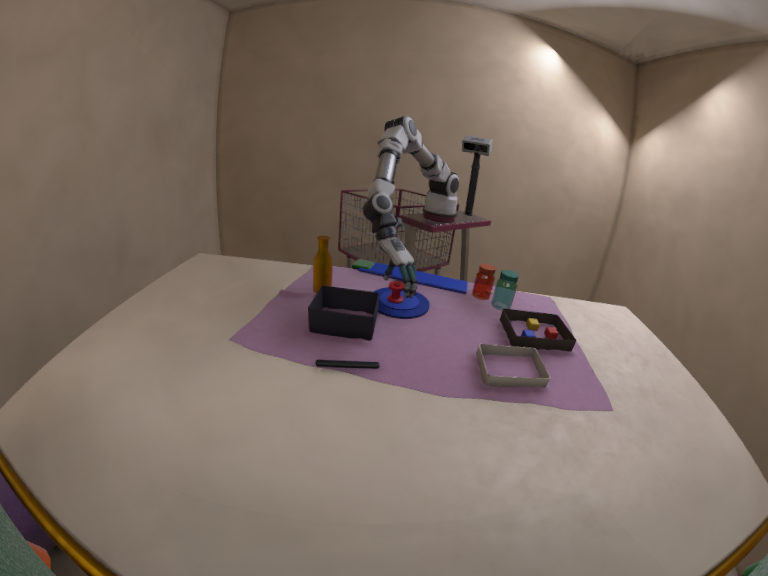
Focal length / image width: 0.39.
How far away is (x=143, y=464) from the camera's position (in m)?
0.322

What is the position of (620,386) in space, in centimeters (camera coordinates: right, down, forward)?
(63.1, 26.3, 59.9)

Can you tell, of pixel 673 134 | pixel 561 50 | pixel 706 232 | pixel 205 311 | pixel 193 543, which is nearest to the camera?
pixel 193 543

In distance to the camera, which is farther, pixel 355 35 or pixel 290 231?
pixel 290 231

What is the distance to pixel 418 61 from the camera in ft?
5.809

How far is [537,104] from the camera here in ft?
5.907

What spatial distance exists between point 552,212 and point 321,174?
189.6 centimetres

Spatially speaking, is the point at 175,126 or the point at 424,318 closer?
the point at 424,318

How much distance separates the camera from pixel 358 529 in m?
0.318

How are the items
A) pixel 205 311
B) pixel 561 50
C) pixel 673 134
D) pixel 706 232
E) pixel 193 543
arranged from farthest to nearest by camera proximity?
pixel 561 50, pixel 673 134, pixel 706 232, pixel 205 311, pixel 193 543

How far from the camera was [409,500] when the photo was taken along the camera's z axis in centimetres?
36.7

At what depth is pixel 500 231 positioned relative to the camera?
227.9cm

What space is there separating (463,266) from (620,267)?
1.558 meters

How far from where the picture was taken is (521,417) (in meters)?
0.526

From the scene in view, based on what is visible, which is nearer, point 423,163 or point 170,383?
point 170,383

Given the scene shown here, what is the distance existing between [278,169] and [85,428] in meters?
2.279

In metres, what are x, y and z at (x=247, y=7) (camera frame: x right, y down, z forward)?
(-1.161, -2.386, 1.570)

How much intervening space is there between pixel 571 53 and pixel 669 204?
1.394 meters

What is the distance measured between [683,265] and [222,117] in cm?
369.5

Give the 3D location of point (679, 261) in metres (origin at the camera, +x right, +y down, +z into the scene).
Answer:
(1.990, -0.178, 1.324)

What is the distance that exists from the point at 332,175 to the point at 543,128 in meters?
1.709

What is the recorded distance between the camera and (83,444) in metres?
0.297

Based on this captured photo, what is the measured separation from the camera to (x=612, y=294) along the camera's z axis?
2.101m
